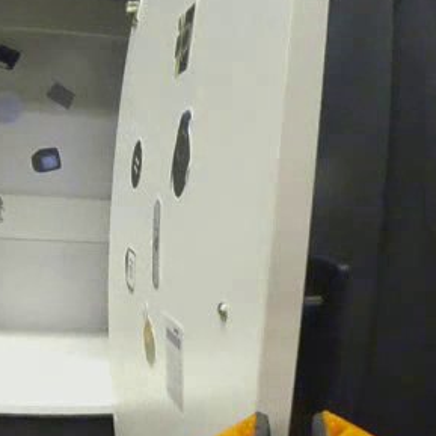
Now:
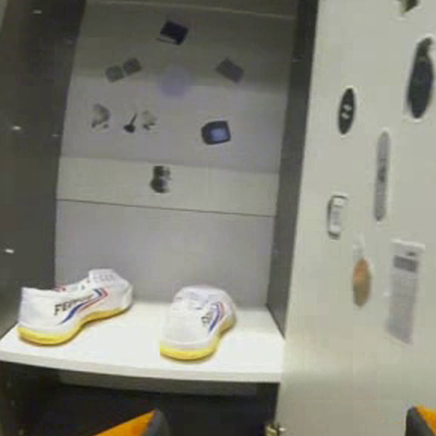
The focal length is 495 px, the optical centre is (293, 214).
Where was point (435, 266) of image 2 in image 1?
[190, 348]
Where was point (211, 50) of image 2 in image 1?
[42, 74]
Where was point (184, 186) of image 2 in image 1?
[17, 215]
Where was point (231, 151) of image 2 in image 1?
[62, 178]
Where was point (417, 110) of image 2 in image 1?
[177, 186]
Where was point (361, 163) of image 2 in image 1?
[144, 225]
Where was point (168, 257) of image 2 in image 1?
[5, 287]
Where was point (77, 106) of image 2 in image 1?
out of view
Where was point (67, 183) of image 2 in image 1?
out of view
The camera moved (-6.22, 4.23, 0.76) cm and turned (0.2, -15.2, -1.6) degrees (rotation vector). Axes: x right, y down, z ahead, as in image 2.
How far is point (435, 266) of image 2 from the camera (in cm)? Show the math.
Match in image 1: (190, 348)
Lens distortion: too large to triangulate
Depth ≈ 23.4 cm
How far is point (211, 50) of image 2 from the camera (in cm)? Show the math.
Match in image 1: (42, 74)
Lens distortion: too large to triangulate
Depth ≈ 72.1 cm
